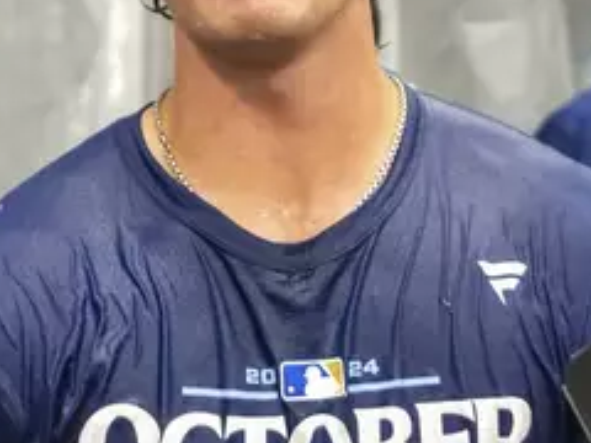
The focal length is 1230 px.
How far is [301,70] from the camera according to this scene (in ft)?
2.88

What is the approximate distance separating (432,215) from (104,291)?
232 millimetres

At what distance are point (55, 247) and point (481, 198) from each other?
30cm

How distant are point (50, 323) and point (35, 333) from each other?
0.01m

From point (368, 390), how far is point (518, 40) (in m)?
1.79

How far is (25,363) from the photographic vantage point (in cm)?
79

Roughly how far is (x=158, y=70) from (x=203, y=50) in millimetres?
1259

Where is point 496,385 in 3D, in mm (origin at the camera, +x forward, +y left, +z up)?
(811, -132, -108)

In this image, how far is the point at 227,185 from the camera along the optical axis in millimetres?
876

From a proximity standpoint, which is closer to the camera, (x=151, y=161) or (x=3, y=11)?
(x=151, y=161)

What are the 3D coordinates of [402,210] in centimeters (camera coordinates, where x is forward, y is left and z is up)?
(86, -8, 1)

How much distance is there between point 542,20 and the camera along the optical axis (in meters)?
2.45

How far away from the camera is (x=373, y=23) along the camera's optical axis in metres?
0.97

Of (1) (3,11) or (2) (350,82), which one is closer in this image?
(2) (350,82)

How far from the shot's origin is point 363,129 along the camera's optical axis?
2.94 feet

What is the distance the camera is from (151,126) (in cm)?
92

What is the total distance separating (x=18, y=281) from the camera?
2.65 feet

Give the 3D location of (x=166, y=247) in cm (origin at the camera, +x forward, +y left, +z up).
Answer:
(83, 9, -2)

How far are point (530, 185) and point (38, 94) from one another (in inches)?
42.7

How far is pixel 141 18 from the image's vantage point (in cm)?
205
